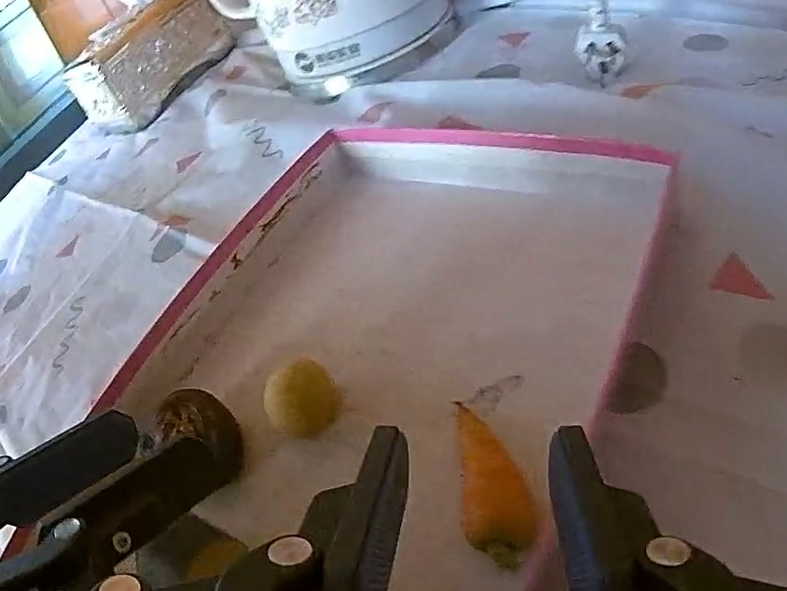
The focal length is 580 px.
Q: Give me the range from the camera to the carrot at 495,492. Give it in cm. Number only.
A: 15.5
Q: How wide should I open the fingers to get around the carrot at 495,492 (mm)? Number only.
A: 19
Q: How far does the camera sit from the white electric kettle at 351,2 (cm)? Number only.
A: 35.5
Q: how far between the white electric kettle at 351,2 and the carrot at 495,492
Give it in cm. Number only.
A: 33.7
